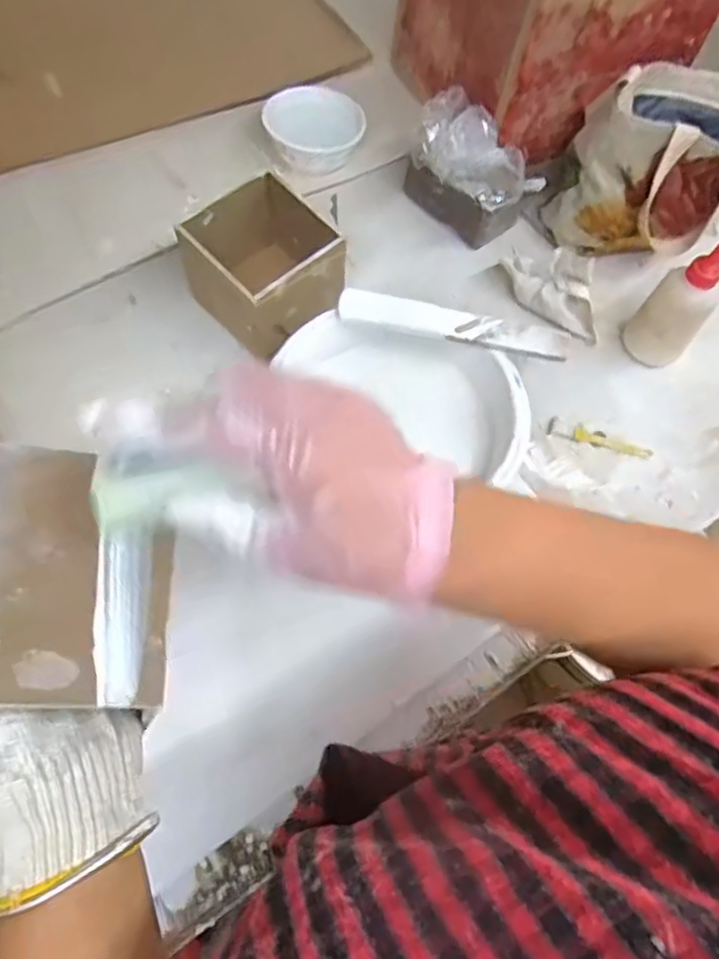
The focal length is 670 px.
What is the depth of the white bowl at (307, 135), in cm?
76.8
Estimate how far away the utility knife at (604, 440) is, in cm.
65.8
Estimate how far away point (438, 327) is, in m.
0.59
